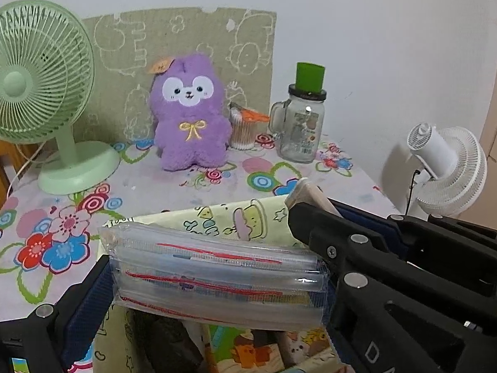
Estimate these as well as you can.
comparing the green lid and the purple plush, the one that's actually smaller is the green lid.
direction to move the purple plush to reach the green desk fan, left or right: left
Pushing the green lid to the green desk fan moves it, in depth from the camera, closer
Left/right direction to push the green lid to the green desk fan: left.
The depth of the purple plush relative to the green desk fan, from the camera's perspective: farther.
